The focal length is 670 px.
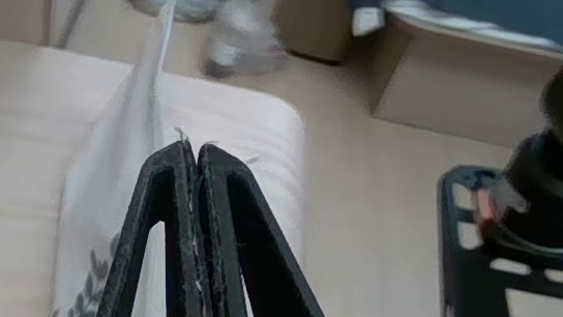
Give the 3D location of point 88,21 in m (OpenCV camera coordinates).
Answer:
(-0.503, -0.361, 1.719)

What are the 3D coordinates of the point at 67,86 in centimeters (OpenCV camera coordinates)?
(-13.8, -4.7, 42.3)

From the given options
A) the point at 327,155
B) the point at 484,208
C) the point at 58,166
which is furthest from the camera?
the point at 327,155

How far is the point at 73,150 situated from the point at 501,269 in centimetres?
40.3

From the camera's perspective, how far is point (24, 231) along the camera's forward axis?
33.5 cm

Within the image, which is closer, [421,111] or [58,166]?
[58,166]

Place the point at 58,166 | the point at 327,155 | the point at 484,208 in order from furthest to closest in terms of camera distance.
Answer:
the point at 327,155 → the point at 484,208 → the point at 58,166

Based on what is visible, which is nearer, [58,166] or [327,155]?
[58,166]

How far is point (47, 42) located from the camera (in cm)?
45.0

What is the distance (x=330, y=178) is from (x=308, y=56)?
41.1 centimetres

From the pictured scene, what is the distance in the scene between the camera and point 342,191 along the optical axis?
1.52 metres

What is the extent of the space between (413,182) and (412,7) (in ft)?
1.30

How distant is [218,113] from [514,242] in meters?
0.32

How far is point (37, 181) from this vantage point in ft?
1.18

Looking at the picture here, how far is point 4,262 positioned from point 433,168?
1430 millimetres

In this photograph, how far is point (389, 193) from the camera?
5.123 feet

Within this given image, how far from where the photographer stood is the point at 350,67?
1.85 meters

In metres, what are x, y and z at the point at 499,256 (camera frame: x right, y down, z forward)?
(0.184, 0.086, 0.632)

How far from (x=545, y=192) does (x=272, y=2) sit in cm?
147.3

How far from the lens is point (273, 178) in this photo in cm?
42.0

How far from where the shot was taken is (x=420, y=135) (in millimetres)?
1741

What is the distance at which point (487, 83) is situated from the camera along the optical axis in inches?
64.21
